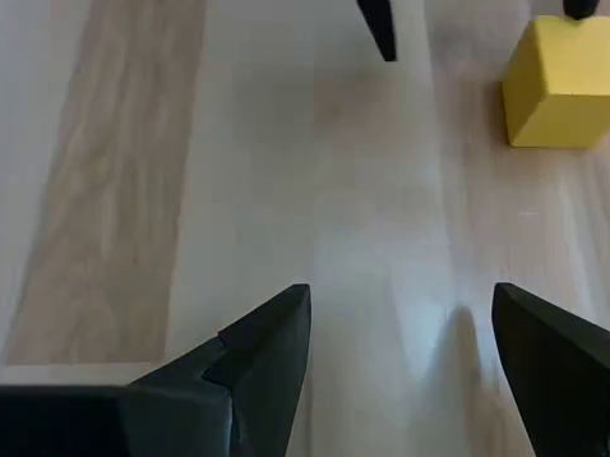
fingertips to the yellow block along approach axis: 34 millimeters
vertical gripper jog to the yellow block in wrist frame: Up 54 millimeters
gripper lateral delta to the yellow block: Right 52 millimeters
